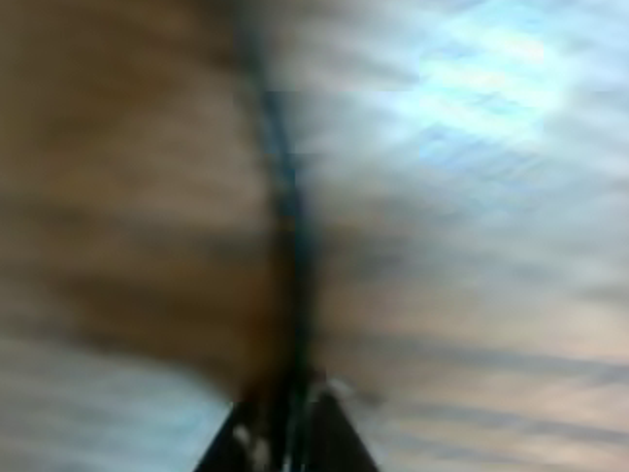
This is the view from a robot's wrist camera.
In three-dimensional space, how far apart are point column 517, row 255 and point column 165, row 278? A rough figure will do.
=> Looks like 5 centimetres.
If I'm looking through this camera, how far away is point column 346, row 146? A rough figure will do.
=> Roughly 9 centimetres from the viewpoint.
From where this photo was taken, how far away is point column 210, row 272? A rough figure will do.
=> About 9 centimetres.
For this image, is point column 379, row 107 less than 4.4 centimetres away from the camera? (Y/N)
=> N
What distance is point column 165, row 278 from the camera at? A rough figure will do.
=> 9 centimetres, roughly.
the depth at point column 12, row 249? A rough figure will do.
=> The camera is 9 centimetres from point column 12, row 249.
